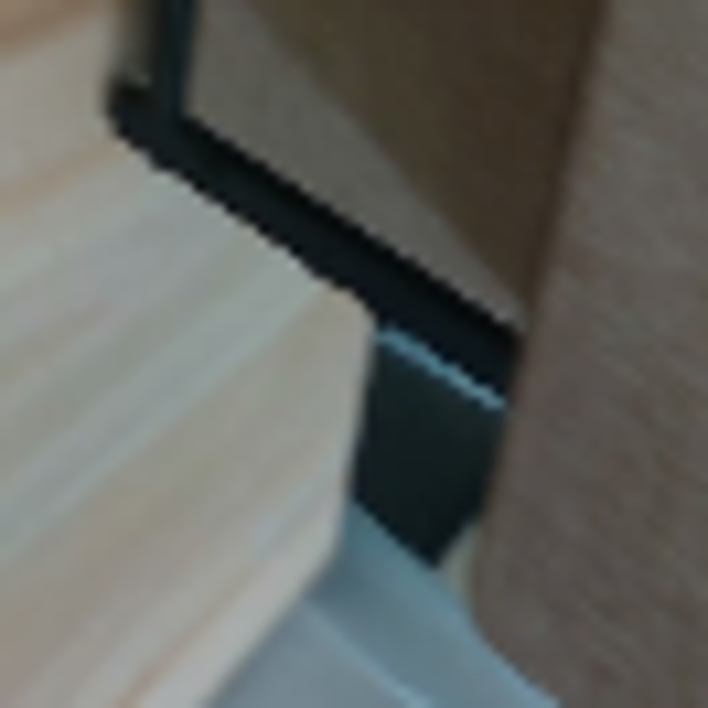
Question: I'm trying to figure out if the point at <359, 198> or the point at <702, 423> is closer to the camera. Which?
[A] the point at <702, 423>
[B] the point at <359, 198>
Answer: [A]

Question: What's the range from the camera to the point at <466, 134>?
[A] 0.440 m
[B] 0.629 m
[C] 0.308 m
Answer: [A]

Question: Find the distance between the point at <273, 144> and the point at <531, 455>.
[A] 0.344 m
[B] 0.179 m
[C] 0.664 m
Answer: [B]

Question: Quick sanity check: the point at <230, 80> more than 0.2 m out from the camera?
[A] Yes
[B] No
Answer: [A]

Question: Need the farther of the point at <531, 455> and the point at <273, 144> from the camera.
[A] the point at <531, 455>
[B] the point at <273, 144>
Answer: [B]

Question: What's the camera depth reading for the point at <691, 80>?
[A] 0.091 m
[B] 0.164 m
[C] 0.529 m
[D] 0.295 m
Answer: [D]

